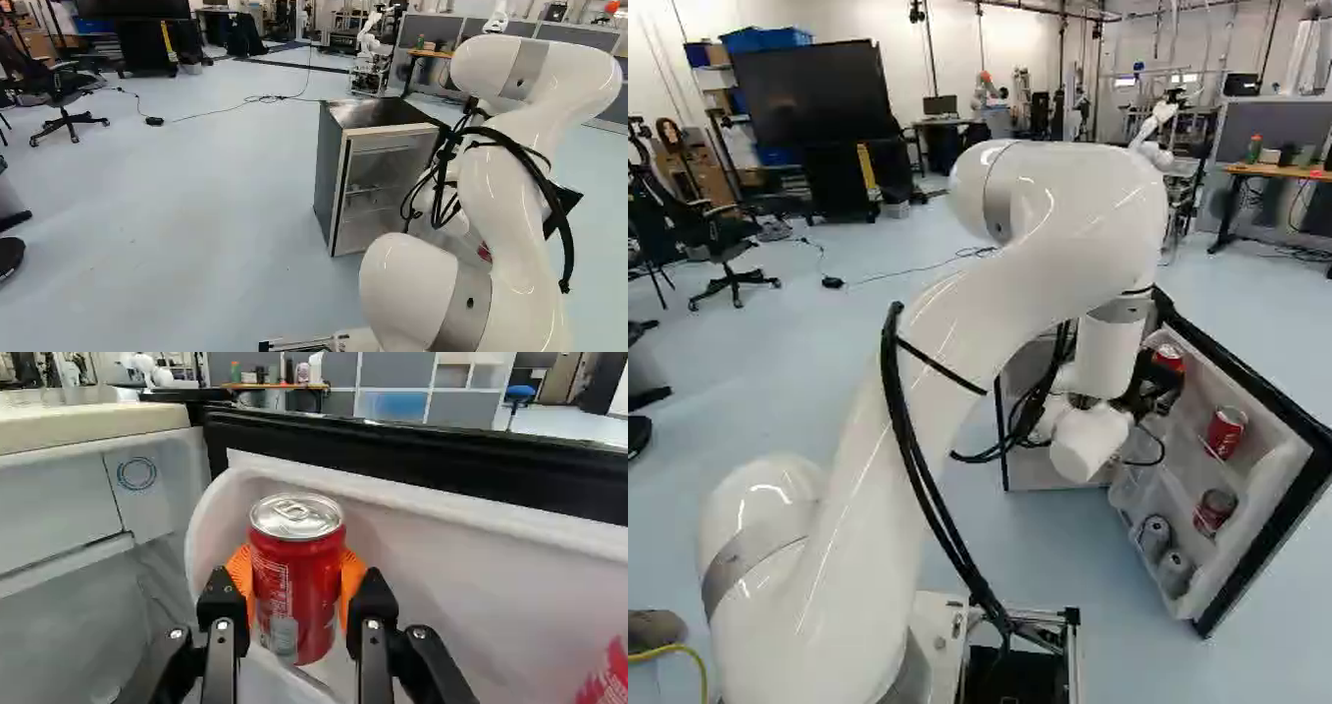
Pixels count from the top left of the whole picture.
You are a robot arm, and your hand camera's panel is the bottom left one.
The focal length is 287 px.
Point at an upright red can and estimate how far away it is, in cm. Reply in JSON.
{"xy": [296, 573], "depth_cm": 16.2}
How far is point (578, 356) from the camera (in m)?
7.246
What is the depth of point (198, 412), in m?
0.252
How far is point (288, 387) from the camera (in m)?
2.848
